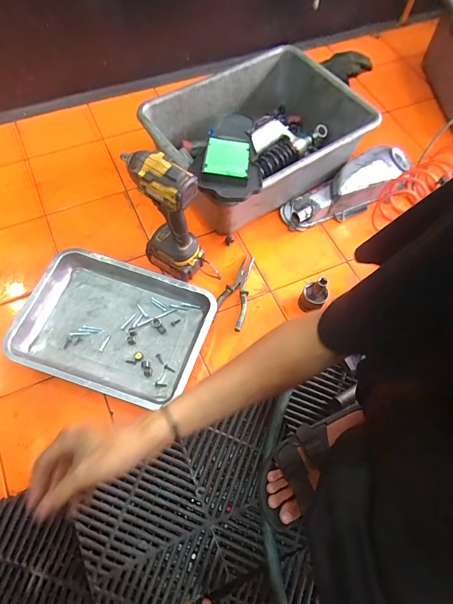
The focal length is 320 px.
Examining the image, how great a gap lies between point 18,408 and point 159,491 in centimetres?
30.3

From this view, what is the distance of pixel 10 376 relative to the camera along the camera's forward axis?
0.580 metres

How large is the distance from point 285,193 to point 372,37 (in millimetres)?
701

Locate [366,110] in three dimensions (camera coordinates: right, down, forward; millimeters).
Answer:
(314, -422, 782)

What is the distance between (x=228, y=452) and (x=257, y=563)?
0.583ft

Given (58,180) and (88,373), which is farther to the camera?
(58,180)

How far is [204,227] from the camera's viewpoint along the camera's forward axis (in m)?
0.765

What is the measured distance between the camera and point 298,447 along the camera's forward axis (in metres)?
0.522

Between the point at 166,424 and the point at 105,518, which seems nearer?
the point at 166,424

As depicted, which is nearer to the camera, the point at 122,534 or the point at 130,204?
the point at 122,534

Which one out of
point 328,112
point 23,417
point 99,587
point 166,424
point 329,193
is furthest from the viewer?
point 328,112

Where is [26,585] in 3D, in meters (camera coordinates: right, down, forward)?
(-0.311, 0.442, 0.433)

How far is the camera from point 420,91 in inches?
39.53

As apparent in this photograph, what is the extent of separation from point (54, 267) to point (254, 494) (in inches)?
23.07

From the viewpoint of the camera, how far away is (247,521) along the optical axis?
19.48 inches

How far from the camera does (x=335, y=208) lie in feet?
2.564

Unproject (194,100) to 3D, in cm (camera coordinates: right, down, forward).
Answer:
(-7.4, -45.4, 79.9)

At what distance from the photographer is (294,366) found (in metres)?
0.369

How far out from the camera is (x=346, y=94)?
79.7cm

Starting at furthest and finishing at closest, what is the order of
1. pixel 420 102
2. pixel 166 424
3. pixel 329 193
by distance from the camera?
1. pixel 420 102
2. pixel 329 193
3. pixel 166 424

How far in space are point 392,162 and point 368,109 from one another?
0.132m

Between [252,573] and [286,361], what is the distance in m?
0.378

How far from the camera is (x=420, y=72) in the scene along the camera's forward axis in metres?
1.031
